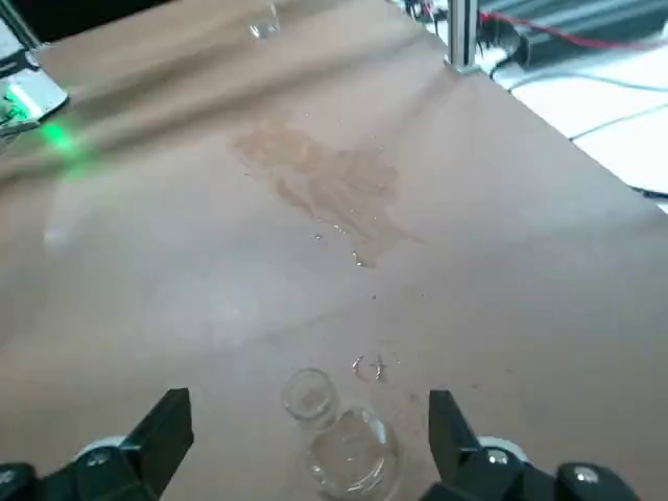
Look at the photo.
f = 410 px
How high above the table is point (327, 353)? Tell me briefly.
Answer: It's 0.000 metres up.
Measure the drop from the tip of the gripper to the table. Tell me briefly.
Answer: The tips are 0.258 metres up.
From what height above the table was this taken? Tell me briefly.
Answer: It's 0.407 metres up.
